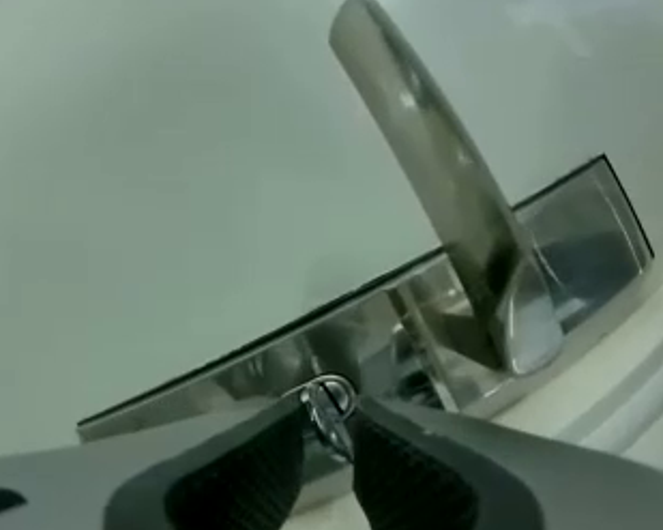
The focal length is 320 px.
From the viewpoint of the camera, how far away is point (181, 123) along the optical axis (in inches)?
6.02

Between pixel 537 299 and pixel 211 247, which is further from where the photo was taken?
pixel 211 247

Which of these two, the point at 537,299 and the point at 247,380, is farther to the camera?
the point at 247,380

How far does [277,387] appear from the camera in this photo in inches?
5.06

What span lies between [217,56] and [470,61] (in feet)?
0.477

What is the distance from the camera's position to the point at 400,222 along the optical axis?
0.146 metres

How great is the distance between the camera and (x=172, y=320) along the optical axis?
0.140m

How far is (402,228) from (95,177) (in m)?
0.164

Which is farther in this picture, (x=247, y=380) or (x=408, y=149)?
(x=247, y=380)

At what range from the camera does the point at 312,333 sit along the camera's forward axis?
0.437 ft

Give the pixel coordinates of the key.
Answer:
[325,406]

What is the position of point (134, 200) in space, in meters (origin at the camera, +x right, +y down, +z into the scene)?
(-0.101, -0.032, 0.148)

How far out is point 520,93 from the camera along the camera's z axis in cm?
15.4

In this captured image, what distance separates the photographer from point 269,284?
0.468 feet

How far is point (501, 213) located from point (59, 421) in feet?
0.715

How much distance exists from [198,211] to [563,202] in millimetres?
180

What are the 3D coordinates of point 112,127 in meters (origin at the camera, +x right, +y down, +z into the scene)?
(-0.124, -0.076, 0.153)

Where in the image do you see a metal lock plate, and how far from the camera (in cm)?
(288, 355), 13.1 cm

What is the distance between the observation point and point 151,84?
0.156m
